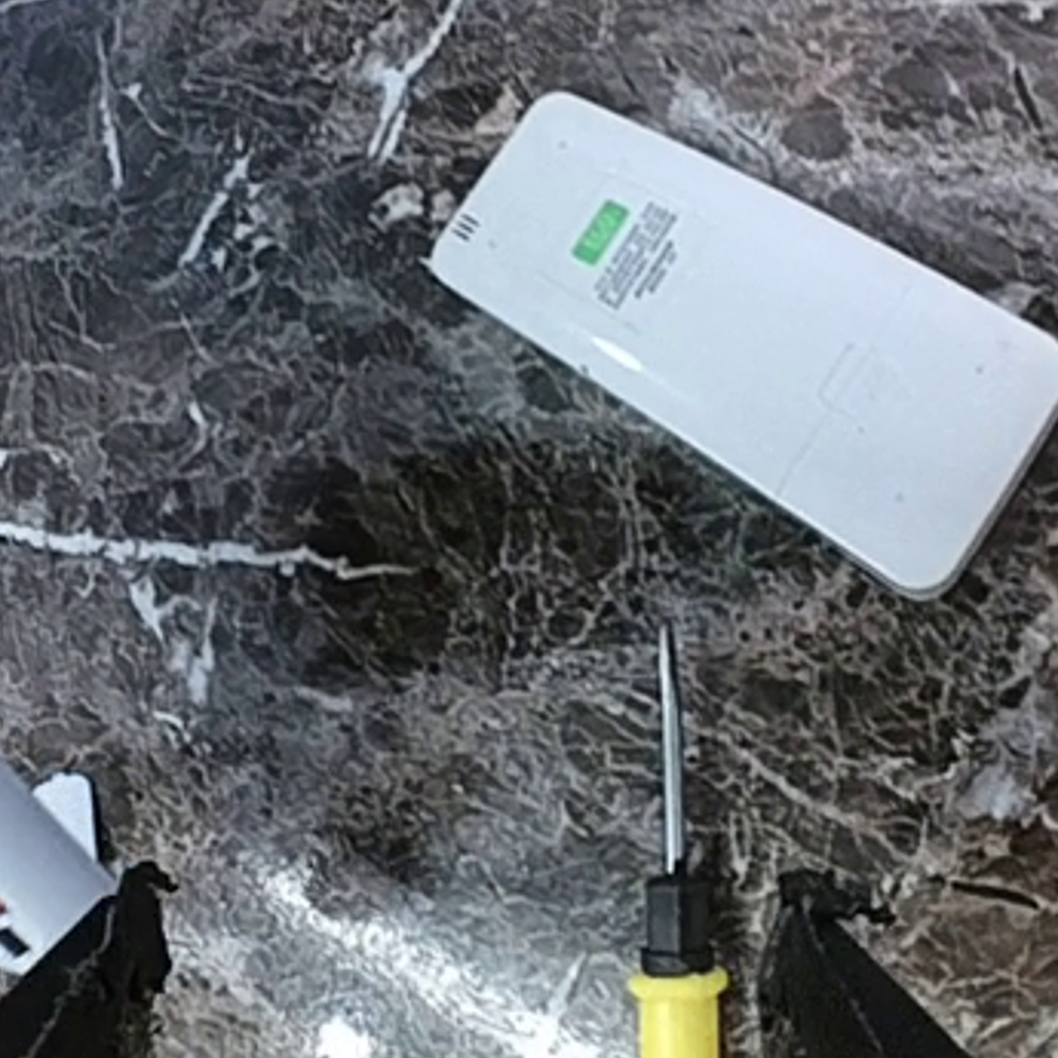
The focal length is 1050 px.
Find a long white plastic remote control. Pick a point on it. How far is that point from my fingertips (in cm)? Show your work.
Where the fingertips would meet: pixel (459, 958), depth: about 9.4 cm
Long white plastic remote control: pixel (857, 384), depth: about 18.7 cm
Ahead = object depth - fingertip depth = 18.7 - 9.4 = 9.3 cm
Right of the fingertips: about 7.5 cm
Down from the fingertips: about -6.0 cm
Distance = sqrt(ahead^2 + right^2 + down^2) = sqrt(9.3^2 + 7.5^2 + (-6.0)^2) = 13.4 cm
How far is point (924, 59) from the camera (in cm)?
21.3
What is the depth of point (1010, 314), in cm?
17.6
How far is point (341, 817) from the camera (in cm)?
23.4
